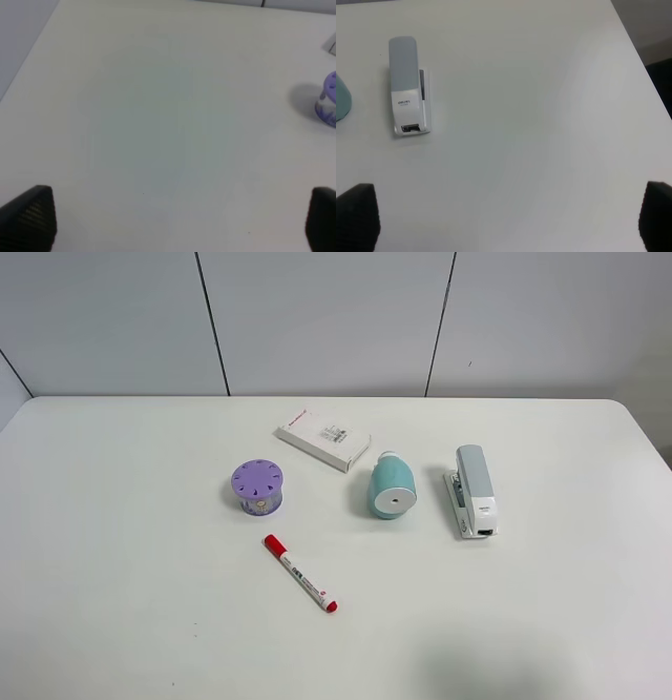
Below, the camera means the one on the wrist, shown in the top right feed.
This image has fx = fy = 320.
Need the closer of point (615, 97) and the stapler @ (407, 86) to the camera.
That's the stapler @ (407, 86).
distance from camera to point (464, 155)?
Depth: 43.6 cm.
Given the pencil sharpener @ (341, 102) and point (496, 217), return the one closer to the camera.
Looks like point (496, 217).
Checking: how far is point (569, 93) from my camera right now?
50.6 cm or so.
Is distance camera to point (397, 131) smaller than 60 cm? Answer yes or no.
Yes
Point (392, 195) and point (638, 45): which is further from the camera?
Point (638, 45) is the more distant one.
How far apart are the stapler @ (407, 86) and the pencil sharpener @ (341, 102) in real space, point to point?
Approximately 10.4 cm.
